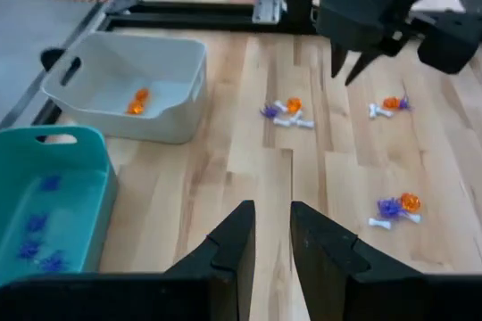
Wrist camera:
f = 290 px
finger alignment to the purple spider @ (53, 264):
22.4 cm to the left, 15.7 cm down
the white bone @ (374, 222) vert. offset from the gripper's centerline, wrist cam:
12.6 cm down
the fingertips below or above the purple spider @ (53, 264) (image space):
above
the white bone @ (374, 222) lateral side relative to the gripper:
right
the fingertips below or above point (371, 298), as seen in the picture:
above
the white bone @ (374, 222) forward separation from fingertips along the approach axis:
19.9 cm
